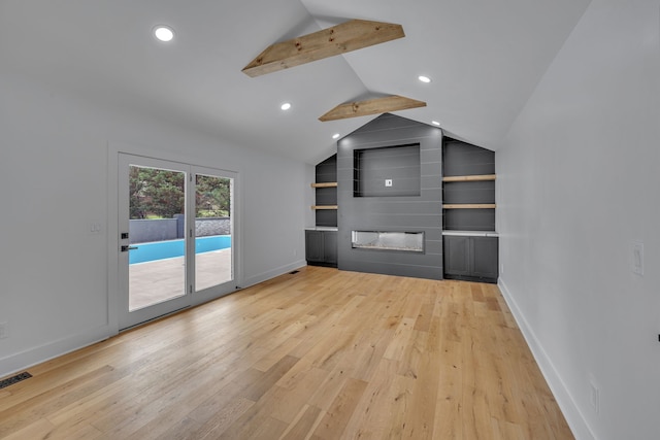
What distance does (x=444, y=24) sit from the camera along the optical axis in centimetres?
215

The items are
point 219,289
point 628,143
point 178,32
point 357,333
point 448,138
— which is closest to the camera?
point 628,143

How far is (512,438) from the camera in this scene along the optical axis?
1643 millimetres

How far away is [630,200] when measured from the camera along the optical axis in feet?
3.76

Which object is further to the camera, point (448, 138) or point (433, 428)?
point (448, 138)

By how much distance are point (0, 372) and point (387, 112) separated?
5.66m

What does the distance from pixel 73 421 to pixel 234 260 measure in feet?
9.82

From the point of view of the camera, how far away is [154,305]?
11.4 ft

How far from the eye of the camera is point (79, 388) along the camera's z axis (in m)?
2.13

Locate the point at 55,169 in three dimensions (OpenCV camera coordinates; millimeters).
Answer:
(-2479, -456, 2611)

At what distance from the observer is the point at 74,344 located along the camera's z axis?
108 inches

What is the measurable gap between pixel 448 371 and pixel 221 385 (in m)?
1.78

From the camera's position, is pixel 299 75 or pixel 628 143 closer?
pixel 628 143

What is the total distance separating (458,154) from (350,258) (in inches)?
117

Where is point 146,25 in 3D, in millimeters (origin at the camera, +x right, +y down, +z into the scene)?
(-1470, -1565, 2324)

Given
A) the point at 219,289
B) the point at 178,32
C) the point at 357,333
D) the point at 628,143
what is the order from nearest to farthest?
the point at 628,143 < the point at 178,32 < the point at 357,333 < the point at 219,289

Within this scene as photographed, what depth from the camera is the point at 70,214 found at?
2.72m

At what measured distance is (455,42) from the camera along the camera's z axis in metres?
2.32

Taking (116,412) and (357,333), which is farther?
(357,333)

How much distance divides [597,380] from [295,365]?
1968 millimetres

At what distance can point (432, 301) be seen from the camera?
163 inches

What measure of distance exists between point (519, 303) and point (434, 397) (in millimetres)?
1938

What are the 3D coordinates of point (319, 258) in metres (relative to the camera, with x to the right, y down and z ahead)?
(-0.25, 0.88, 6.66)
